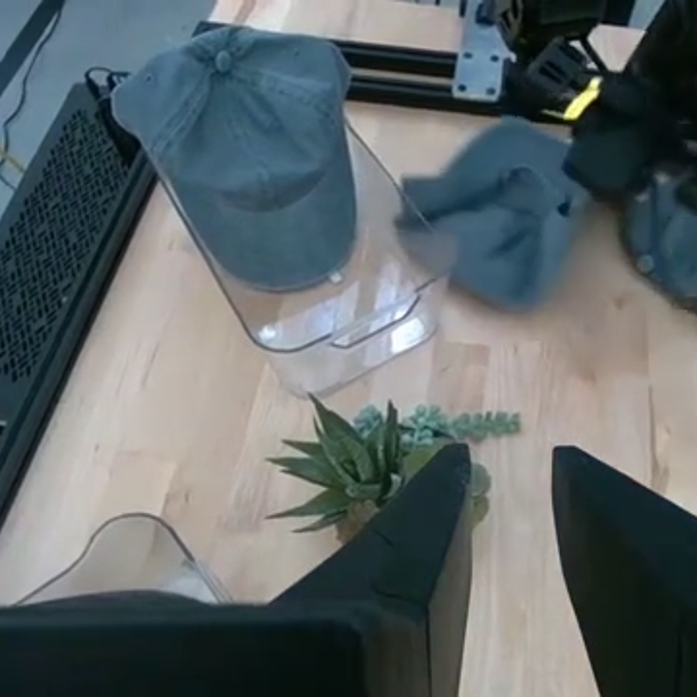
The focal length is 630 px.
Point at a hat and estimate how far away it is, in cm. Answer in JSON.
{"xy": [231, 105], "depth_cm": 48.4}
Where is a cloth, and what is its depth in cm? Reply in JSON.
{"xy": [502, 200], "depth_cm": 60.6}
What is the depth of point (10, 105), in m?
1.935
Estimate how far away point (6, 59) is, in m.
2.037
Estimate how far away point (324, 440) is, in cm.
39.6
